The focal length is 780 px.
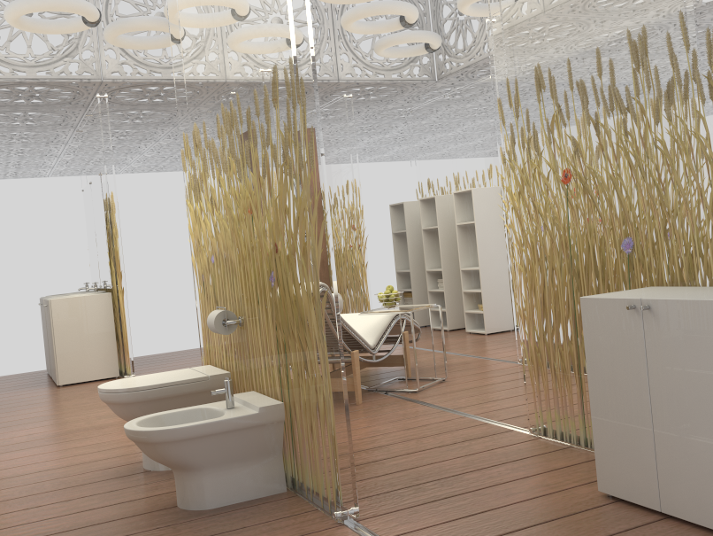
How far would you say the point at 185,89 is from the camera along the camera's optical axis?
13.8 ft

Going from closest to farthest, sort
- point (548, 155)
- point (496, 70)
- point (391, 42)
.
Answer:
point (548, 155) → point (496, 70) → point (391, 42)

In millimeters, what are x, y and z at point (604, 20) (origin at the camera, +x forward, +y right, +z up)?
(3115, 987, 982)

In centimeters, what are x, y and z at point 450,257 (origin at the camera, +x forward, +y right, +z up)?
(852, 102, 12)

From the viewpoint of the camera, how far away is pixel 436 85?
914 cm

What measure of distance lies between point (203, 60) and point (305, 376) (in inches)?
69.3

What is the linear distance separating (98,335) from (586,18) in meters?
5.47

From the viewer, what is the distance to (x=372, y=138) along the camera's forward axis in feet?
42.9

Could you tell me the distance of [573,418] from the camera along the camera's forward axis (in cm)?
353

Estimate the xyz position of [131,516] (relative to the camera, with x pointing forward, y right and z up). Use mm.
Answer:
(3163, -906, -1000)

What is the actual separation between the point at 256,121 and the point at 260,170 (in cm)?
20

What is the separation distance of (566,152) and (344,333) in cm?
216

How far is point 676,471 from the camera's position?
2.55 meters

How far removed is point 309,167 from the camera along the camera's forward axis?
113 inches

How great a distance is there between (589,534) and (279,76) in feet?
6.31

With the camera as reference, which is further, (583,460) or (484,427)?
(484,427)

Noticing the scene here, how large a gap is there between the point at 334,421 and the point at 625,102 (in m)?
1.66

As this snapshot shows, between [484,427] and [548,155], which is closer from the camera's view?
[548,155]

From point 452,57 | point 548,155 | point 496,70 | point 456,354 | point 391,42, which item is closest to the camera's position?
point 548,155

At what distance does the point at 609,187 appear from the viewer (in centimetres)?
319

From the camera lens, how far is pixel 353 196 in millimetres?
8216

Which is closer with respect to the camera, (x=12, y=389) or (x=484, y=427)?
(x=484, y=427)

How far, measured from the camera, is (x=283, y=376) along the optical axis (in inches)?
127
